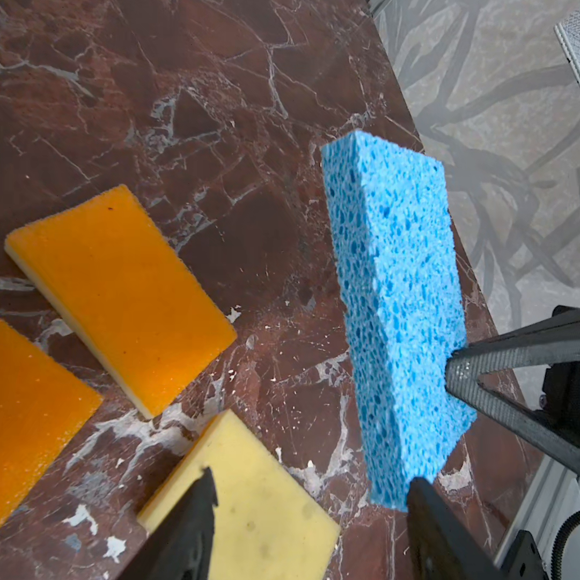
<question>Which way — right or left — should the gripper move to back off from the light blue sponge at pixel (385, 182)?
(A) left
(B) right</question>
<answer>A</answer>
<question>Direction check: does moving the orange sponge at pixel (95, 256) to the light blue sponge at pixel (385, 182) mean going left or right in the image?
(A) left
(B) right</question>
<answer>B</answer>
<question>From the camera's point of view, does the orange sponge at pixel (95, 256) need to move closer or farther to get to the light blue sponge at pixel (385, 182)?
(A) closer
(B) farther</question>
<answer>A</answer>
